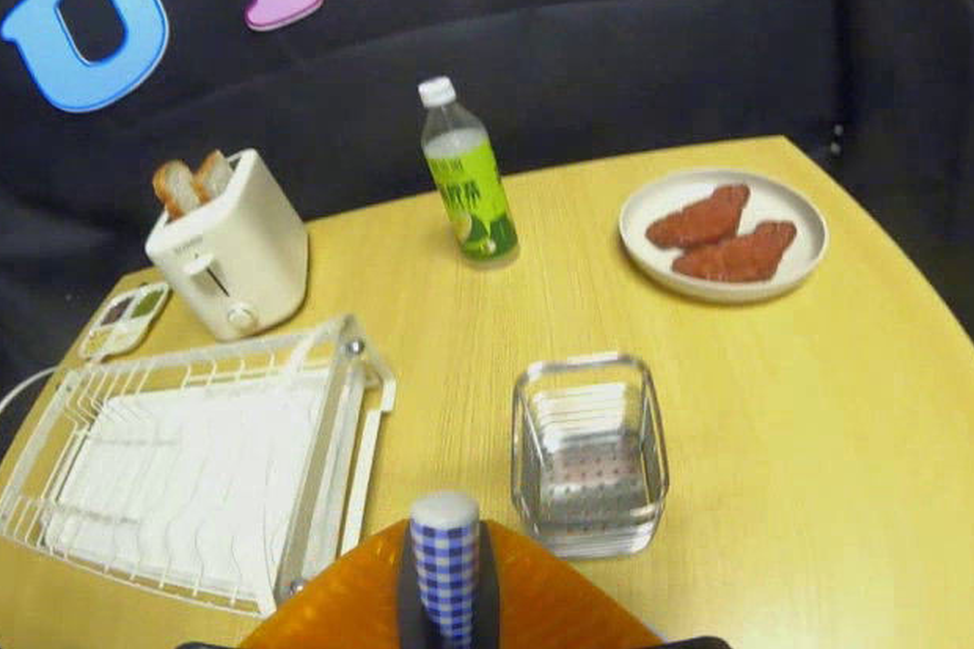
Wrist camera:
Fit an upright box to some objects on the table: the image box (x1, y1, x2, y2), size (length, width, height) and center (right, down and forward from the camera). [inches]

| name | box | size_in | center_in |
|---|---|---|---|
| metal wire basket | [512, 354, 669, 559] | [6.9, 3.4, 3.0] | [2.5, 2.9, 12.0] |

